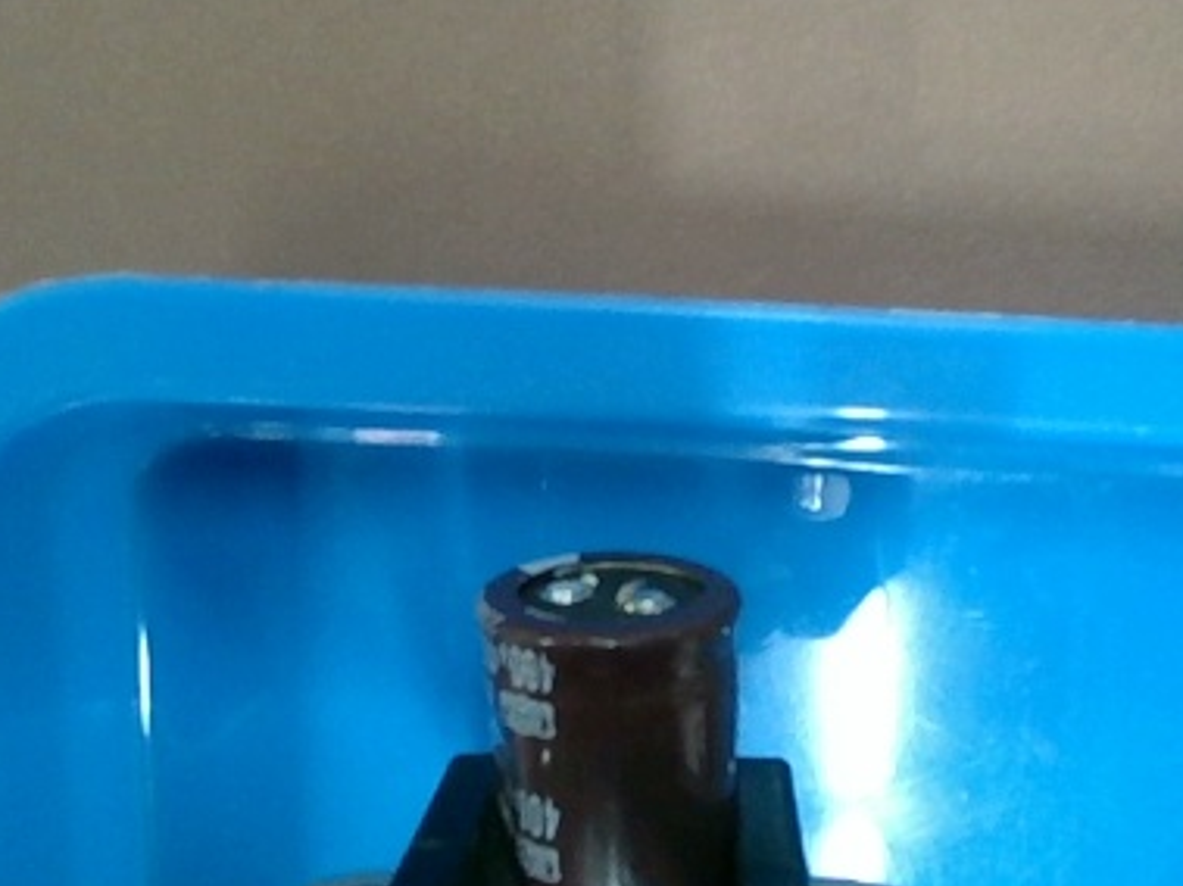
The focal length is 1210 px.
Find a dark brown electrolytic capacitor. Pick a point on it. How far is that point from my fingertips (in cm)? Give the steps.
Where the fingertips would meet: at (617, 885), depth ≈ 16.4 cm
Dark brown electrolytic capacitor: at (603, 700), depth ≈ 12.3 cm
Forward = object depth - fingertip depth = 12.3 - 16.4 = -4.1 cm
Right of the fingertips ≈ 0.1 cm
Down from the fingertips ≈ -3.5 cm
Distance = √(forward² + right² + down²) = √((-4.1)² + 0.1² + (-3.5)²) = 5.4 cm
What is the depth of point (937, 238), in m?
0.17
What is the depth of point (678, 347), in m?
0.14
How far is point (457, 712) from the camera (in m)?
0.18
